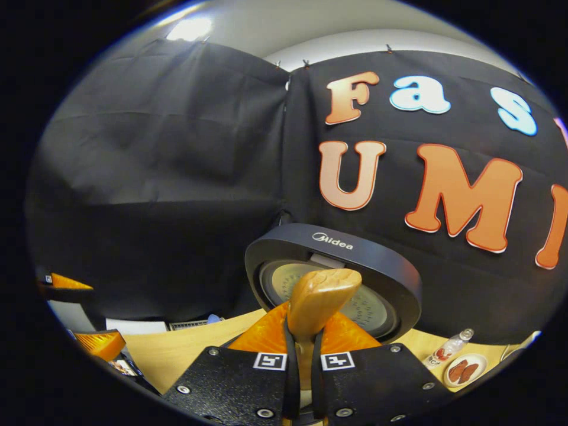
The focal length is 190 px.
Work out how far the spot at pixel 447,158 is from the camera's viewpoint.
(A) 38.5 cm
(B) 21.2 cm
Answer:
(A)
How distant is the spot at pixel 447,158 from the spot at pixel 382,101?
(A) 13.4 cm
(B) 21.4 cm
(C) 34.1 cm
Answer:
(C)
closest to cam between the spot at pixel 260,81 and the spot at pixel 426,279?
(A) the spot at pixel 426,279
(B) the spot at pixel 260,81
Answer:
(A)
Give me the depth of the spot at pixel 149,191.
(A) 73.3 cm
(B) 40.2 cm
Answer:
(A)
